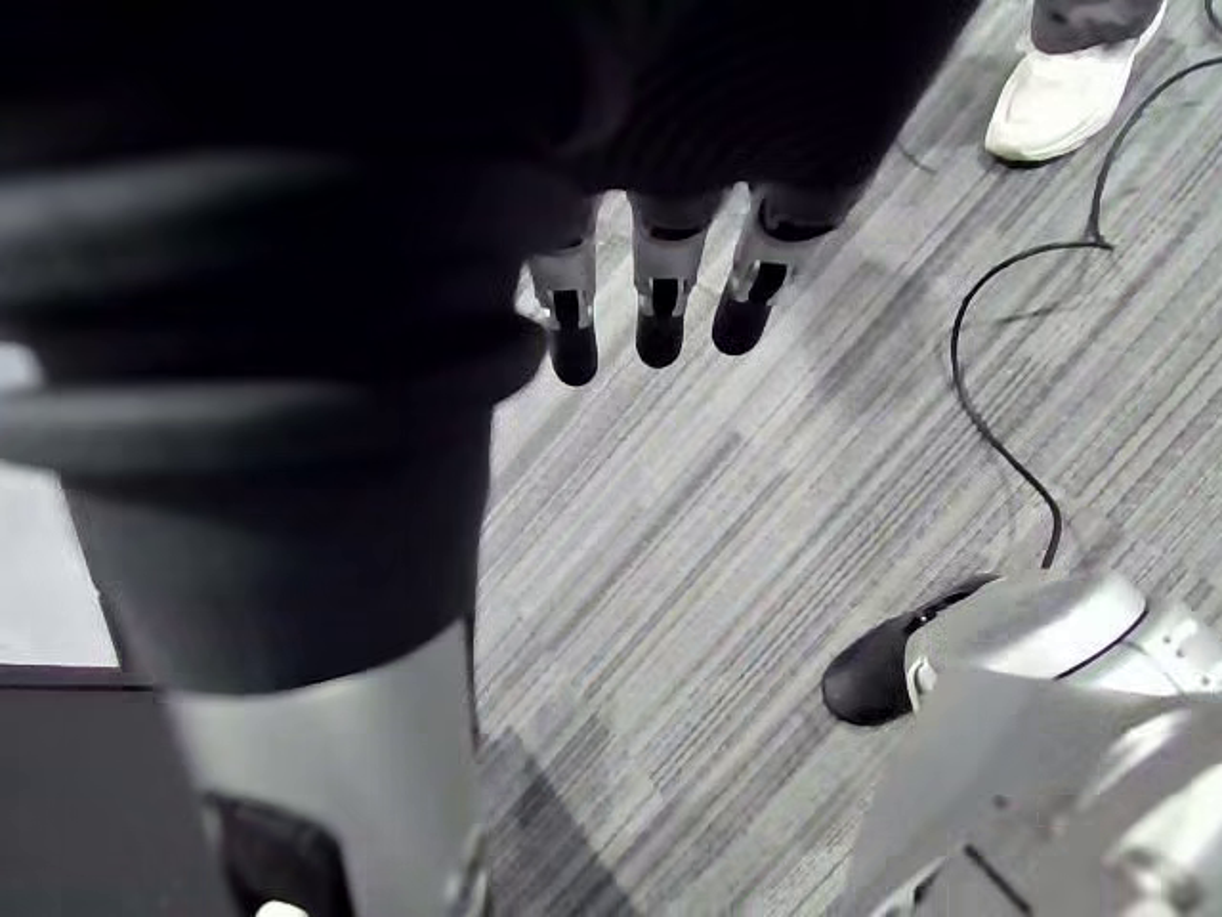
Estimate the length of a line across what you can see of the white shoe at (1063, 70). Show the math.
True size ≈ 10.4 cm
Edge pixels: (1027, 52), (1120, 98)
Size in the image = √((1120 - 1027)² + (98 - 52)²) = 104 px
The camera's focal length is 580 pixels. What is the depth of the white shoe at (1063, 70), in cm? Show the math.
Depth = focal length × true size / size in the image = 580 × 10.4 / 104 = 58.0 cm
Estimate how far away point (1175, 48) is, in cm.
59.3
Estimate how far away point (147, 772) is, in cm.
35.7
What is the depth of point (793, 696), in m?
0.58
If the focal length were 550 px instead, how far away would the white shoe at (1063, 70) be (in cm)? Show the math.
Depth = focal length × true size / size in the image = 550 × 10.4 / 104 = 55.0 cm
